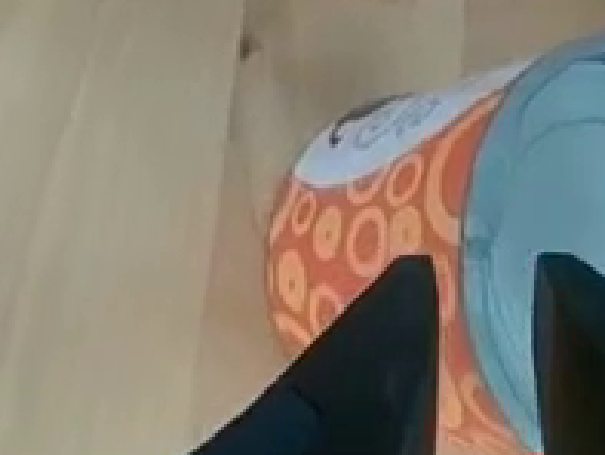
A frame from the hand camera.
Input: Tell me the distance from the camera to pixel (366, 133).
Output: Approximately 154 mm.
Input: Compute the depth of pixel (4, 192) in camera coordinates.
Output: 153 mm, roughly.
Input: Depth-wise, which is further back, pixel (474, 379) or pixel (548, 339)?
Output: Pixel (474, 379).
Input: i need the depth for pixel (23, 416)
Output: That's 153 mm.
